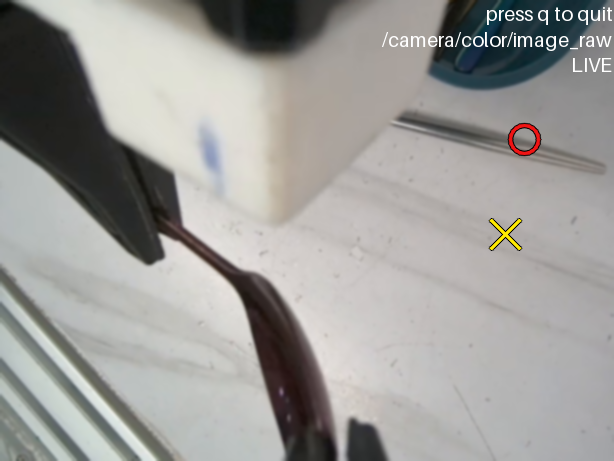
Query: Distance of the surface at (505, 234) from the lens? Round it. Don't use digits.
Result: twenty-eight centimetres
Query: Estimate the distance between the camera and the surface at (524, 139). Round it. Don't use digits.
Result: twenty-seven centimetres
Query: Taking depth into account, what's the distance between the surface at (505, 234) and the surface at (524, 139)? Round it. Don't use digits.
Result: five centimetres
